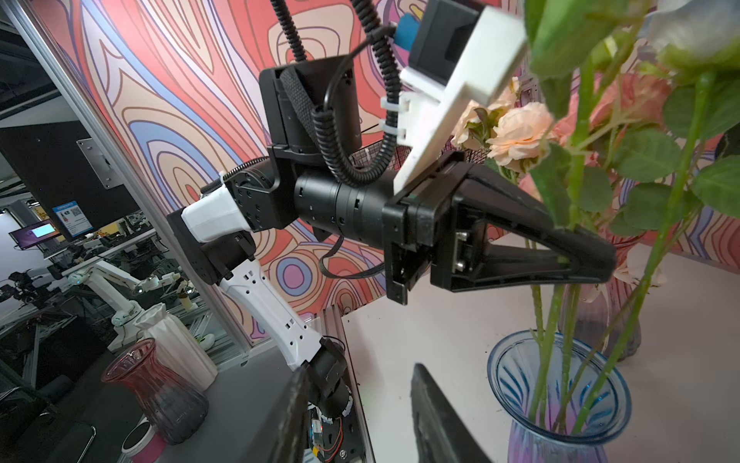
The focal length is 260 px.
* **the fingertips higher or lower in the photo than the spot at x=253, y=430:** higher
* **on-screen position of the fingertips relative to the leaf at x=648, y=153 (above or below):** below
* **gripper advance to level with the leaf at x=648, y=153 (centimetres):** 13
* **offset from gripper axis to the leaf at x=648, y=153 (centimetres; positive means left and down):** [-22, -5]
